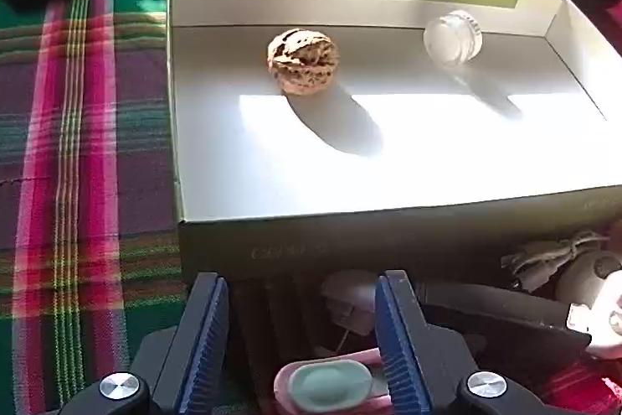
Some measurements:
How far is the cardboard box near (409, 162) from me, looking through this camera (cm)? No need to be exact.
22 cm
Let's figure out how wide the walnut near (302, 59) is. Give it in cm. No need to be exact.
3 cm
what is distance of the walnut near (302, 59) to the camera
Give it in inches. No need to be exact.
8 in
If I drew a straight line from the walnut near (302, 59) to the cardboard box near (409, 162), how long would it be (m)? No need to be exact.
0.06 m
